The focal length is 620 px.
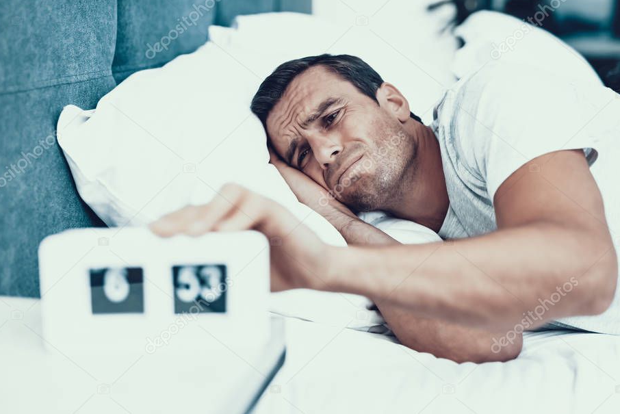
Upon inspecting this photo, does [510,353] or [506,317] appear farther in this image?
[510,353]

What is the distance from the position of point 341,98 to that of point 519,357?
59cm

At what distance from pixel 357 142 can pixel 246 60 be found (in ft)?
1.10

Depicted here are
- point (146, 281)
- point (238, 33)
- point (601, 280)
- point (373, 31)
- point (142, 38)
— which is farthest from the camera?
point (373, 31)

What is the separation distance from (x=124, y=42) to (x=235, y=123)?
11.1 inches

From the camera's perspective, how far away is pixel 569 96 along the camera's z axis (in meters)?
0.88

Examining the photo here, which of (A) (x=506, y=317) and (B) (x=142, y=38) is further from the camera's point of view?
(B) (x=142, y=38)

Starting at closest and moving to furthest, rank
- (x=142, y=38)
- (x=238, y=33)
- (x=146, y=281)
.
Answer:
(x=146, y=281)
(x=142, y=38)
(x=238, y=33)

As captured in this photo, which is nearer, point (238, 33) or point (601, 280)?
point (601, 280)

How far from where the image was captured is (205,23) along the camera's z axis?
61.0 inches

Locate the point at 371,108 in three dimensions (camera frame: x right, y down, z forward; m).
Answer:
(0.12, -0.20, 1.22)

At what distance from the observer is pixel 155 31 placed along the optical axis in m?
1.26

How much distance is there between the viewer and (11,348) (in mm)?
601

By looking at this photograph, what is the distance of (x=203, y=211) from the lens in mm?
555

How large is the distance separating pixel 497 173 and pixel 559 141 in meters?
0.09

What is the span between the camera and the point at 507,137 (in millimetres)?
813

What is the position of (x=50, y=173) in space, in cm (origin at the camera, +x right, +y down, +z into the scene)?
(-36, -5, 87)

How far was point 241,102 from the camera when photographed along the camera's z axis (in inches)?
46.0

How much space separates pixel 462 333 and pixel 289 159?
495 millimetres

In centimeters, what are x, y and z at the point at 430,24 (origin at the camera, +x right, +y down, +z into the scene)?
(46, -70, 235)

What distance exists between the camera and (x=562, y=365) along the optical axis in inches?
30.4

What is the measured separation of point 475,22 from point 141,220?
143 centimetres

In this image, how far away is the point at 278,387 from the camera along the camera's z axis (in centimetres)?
72
